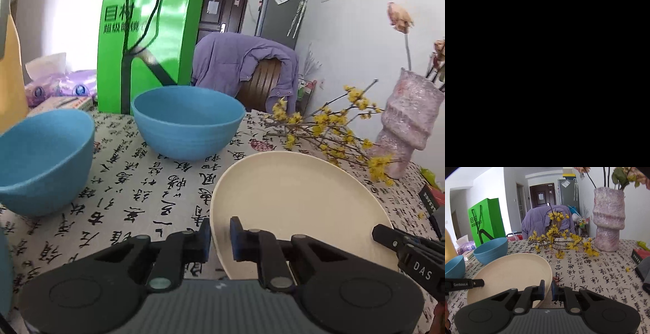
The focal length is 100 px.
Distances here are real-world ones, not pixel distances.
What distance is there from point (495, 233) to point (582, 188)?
93.66 inches

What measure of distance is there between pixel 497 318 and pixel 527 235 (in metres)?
1.098

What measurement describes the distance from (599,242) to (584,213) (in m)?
2.023

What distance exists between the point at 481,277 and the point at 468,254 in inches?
15.86

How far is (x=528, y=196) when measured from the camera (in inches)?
147.85

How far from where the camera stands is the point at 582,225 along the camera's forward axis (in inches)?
66.17

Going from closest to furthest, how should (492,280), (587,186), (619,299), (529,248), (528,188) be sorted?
(619,299), (492,280), (529,248), (587,186), (528,188)

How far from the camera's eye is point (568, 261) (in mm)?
297

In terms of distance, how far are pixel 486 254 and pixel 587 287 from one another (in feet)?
1.007

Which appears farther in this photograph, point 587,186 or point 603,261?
point 587,186

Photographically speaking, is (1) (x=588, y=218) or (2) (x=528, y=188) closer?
(1) (x=588, y=218)

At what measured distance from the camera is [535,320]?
47 millimetres

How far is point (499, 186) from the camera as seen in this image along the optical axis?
188.4cm

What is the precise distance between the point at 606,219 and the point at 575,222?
1.674 m

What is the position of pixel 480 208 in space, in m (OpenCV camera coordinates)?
(-0.319, -0.244, 0.316)

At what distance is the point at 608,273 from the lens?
21.9cm

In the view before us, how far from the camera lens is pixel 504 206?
223.6 cm

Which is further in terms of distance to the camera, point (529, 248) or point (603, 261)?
point (529, 248)

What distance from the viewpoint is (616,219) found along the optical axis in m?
0.245

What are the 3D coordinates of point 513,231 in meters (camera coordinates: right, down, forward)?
(-1.071, -0.861, 2.729)

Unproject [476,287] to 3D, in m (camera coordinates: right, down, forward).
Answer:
(-0.147, 0.055, 0.149)

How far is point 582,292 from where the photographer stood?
80 millimetres

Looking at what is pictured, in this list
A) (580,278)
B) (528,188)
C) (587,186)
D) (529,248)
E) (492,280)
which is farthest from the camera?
(528,188)
